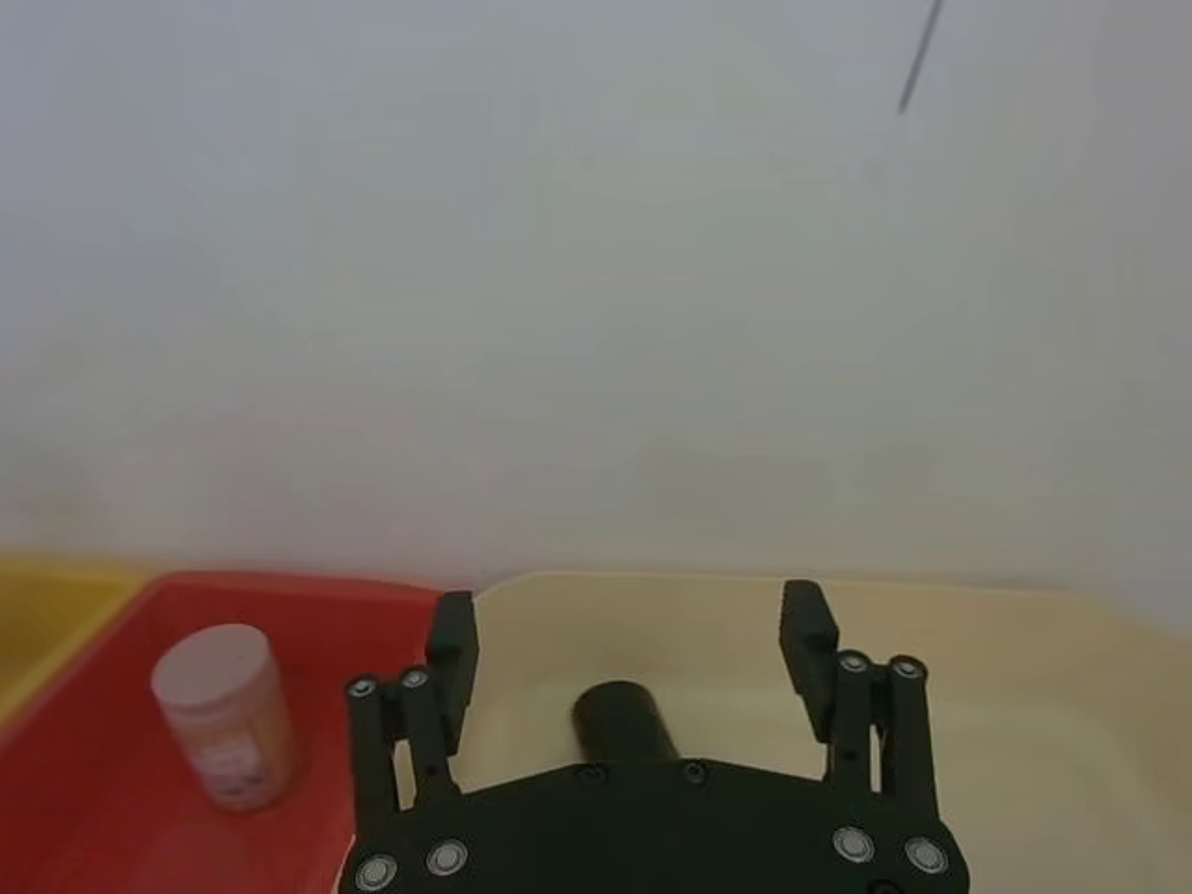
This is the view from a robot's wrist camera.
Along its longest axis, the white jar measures 9.2 cm.
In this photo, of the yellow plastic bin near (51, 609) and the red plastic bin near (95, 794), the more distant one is the yellow plastic bin.
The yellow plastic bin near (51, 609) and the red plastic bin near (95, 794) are 12.6 cm apart.
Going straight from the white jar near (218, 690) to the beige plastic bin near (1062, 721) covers 43.2 cm.
